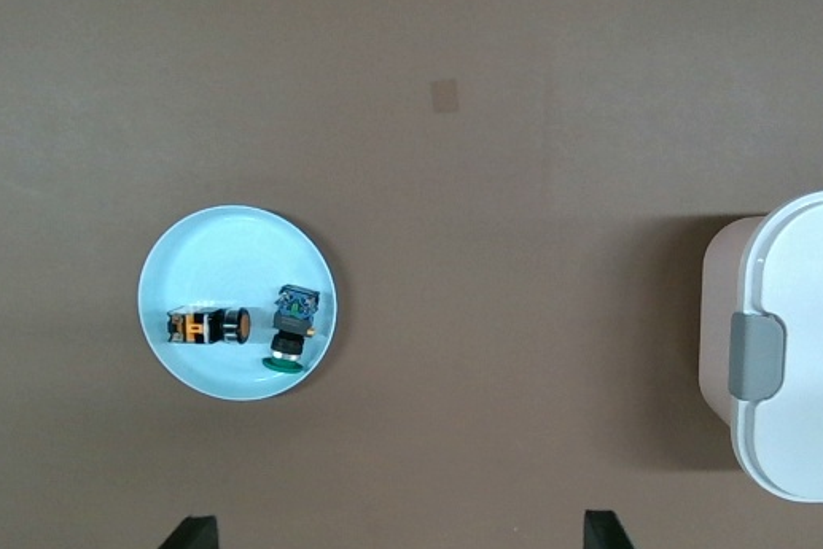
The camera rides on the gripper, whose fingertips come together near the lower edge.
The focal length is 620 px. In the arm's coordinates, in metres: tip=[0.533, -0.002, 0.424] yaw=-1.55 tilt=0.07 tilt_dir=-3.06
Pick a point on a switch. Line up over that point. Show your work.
Switch: pixel (209, 327)
Spot straight below the gripper: (432, 287)
Offset right in the image ≈ -0.202 m
Offset up in the image ≈ -0.027 m
Image right, in the arm's axes = (cos(yaw), sin(yaw)) = (cos(-1.55), sin(-1.55)) = (0.021, -1.000)
Image up, in the arm's axes = (-sin(yaw), cos(yaw)) = (1.000, 0.021)
Move = offset right * image right + offset up * image up = -0.202 * (0.021, -1.000) + (-0.027) * (1.000, 0.021) = (-0.031, 0.201) m
Goal = tip + move = (0.533, -0.002) + (-0.031, 0.201) = (0.502, 0.199) m
Distance to move = sqrt((-0.031)^2 + 0.201^2) = 0.203 m
Lined up to begin with (within 0.02 m)? 0.203 >= 0.02, so no
